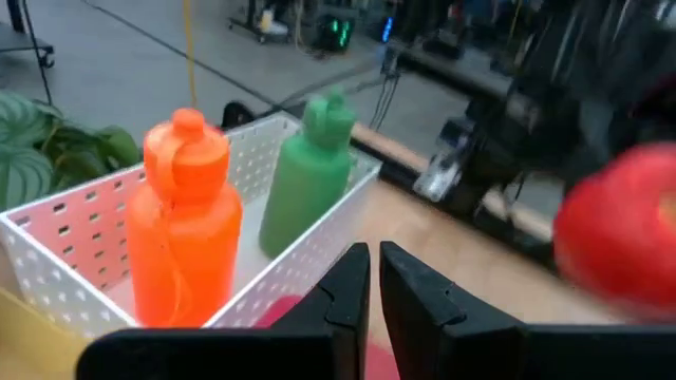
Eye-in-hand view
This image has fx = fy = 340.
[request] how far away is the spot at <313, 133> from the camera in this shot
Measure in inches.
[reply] 12
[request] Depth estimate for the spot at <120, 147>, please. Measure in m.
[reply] 0.31
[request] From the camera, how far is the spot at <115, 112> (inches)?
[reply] 82
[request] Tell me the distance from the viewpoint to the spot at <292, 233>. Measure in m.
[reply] 0.35
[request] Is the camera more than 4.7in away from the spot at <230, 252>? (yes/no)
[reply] yes
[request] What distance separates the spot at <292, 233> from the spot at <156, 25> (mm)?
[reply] 4040
